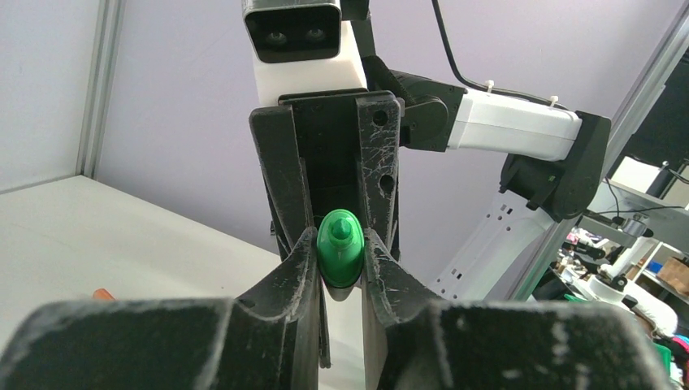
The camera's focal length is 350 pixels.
The distance between the lens and point (x=217, y=137) is 30 in.
In this photo, of point (x=51, y=268) and point (x=417, y=205), the one closer to the camera is point (x=51, y=268).
The estimated depth of point (x=426, y=158) from the camera is 29 in.
Looking through the camera, point (x=158, y=25) is about 28 in away.
Looking through the camera, point (x=510, y=35) is about 26 in away.
Point (x=83, y=185) has a depth from the camera of 29 in.
As the crow flies, point (x=158, y=25) to point (x=217, y=137) is 10 in.
